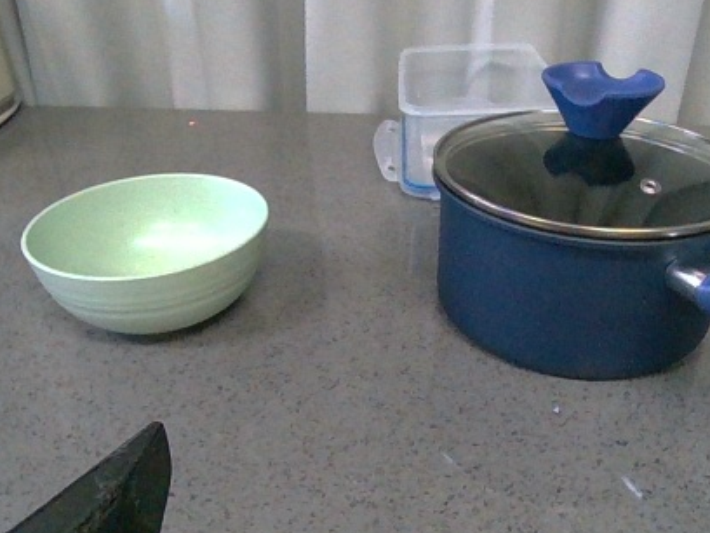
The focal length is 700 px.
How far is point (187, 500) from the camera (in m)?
0.282
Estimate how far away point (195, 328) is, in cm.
38.8
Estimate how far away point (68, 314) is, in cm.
40.1
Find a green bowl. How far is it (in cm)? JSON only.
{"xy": [147, 253], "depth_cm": 43.3}
